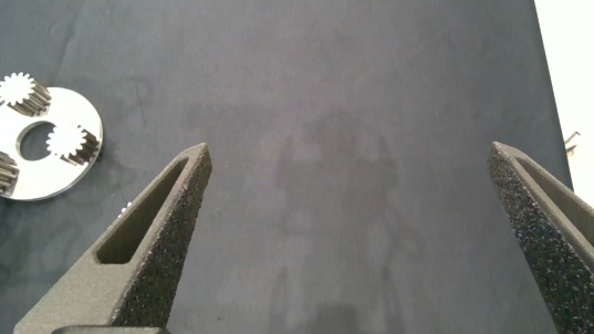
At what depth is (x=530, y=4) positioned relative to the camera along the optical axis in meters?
0.469

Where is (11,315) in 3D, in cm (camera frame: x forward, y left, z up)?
(37.3, 28.7, -15.0)

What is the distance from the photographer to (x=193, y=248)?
15.17 inches

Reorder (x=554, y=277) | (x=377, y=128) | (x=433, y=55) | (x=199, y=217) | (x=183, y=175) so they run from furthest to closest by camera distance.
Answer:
(x=433, y=55) → (x=377, y=128) → (x=199, y=217) → (x=183, y=175) → (x=554, y=277)

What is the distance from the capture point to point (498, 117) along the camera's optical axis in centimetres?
41.7

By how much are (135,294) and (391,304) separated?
328mm

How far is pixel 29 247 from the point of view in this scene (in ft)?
1.298

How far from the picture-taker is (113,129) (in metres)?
0.437

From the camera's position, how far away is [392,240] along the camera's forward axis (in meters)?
0.377

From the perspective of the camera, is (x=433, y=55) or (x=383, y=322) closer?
(x=383, y=322)

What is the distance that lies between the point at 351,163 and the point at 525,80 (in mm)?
247

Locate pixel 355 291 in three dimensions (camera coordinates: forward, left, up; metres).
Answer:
(0.362, -0.060, -0.127)

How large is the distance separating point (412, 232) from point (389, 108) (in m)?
0.150

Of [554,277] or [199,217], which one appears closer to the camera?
[554,277]

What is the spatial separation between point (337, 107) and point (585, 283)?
1.217 ft

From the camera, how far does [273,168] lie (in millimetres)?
410

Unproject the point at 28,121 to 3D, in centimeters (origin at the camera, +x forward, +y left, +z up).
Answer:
(43.8, 31.7, 5.4)

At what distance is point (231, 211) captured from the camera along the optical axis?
15.62 inches

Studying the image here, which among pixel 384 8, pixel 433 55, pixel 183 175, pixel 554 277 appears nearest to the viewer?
pixel 554 277

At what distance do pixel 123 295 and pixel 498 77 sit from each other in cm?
48.1

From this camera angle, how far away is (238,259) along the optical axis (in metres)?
0.379

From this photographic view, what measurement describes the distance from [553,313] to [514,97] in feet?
1.351

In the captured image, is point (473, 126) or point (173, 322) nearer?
point (173, 322)
